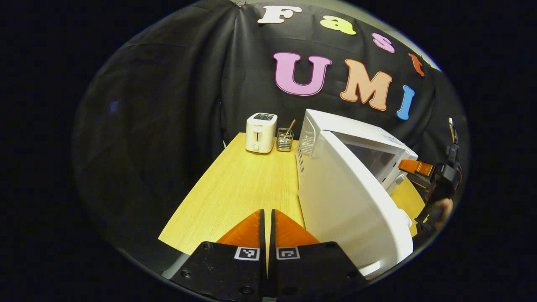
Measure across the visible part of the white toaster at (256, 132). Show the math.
Physical size ≈ 12.6 cm
Edge pixels: (245, 131), (274, 134)
Apparent size = √((274 - 245)² + (134 - 131)²) = 29 px
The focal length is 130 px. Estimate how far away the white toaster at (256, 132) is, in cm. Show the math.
Depth = focal length · physical size / apparent size = 130 · 12.6 / 29 = 56.5 cm
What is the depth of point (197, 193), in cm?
34.3
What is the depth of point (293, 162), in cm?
56.6
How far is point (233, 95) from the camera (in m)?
0.695
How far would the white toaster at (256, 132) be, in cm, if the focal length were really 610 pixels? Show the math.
Depth = focal length · physical size / apparent size = 610 · 12.6 / 29 = 265.0 cm
